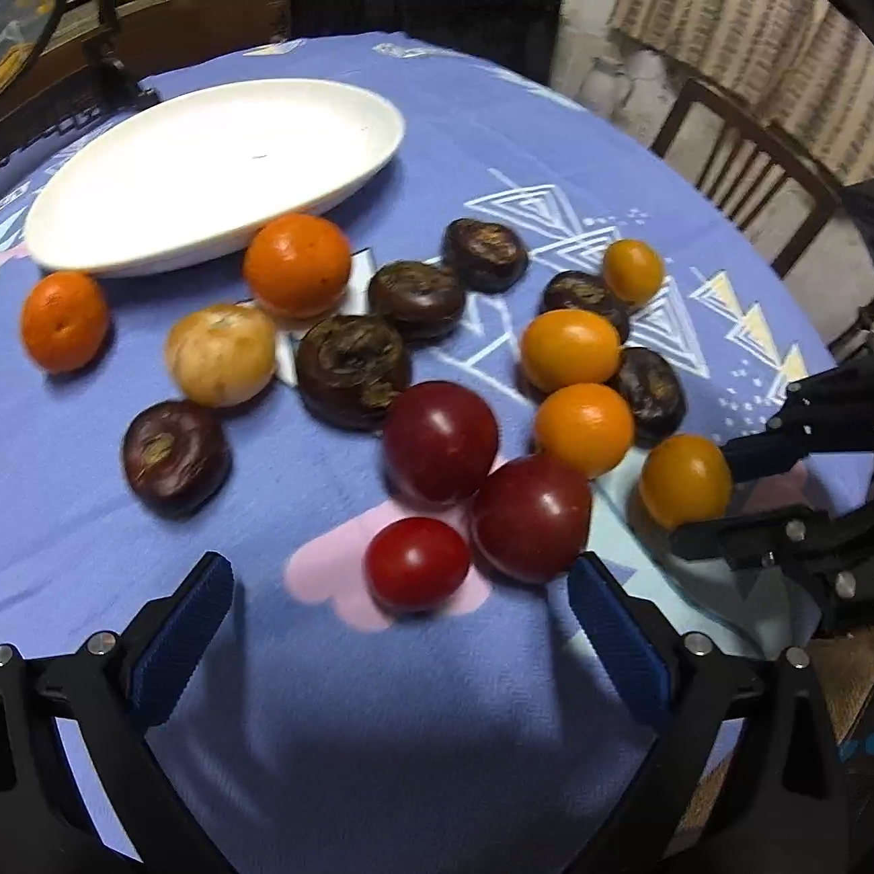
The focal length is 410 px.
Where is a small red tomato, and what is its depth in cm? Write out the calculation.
Position in the image: (418, 563)
Endpoints: (376, 603), (453, 527)
Size in the image = √((453 - 376)² + (603 - 527)²) = 108 px
Actual size ≈ 3.1 cm
Distance = focal length · actual size / size in the image = 410 · 3.1 / 108 = 11.8 cm
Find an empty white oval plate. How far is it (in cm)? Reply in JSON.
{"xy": [216, 161], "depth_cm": 21.8}
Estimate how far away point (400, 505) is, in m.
0.139
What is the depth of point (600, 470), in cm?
12.9
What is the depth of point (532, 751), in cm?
10.3
